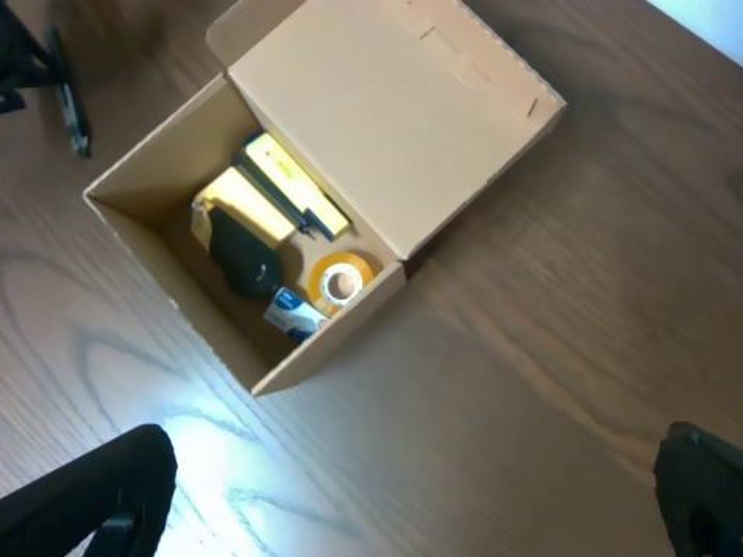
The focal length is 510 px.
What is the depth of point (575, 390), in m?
0.42
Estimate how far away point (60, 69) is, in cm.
46.3
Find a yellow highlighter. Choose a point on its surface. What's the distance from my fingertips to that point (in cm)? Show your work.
Where the fingertips would meet: at (406, 464), depth ≈ 9.5 cm
Yellow highlighter: at (292, 181), depth ≈ 41.6 cm
Forward = object depth − fingertip depth = 41.6 − 9.5 = 32.1 cm
Right of the fingertips ≈ -9.4 cm
Down from the fingertips ≈ -11.4 cm
Distance = √(forward² + right² + down²) = √(32.1² + (-9.4)² + (-11.4)²) = 35.3 cm
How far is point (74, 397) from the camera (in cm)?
43.3
